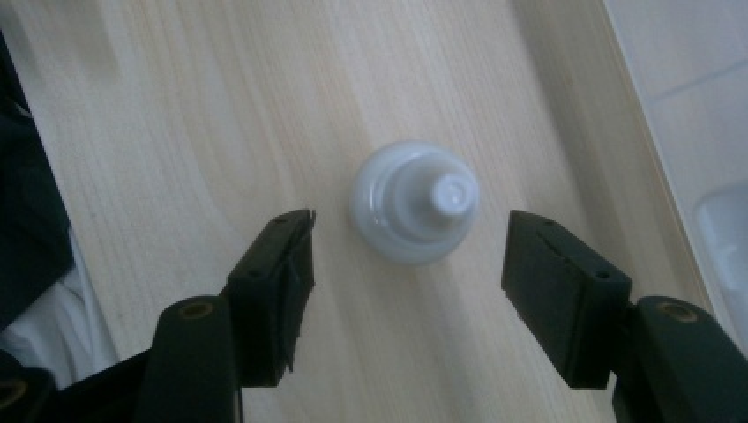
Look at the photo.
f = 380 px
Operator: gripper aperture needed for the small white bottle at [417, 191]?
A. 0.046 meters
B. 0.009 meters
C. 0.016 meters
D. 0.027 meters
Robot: A
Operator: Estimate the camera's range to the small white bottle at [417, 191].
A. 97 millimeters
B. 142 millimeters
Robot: B
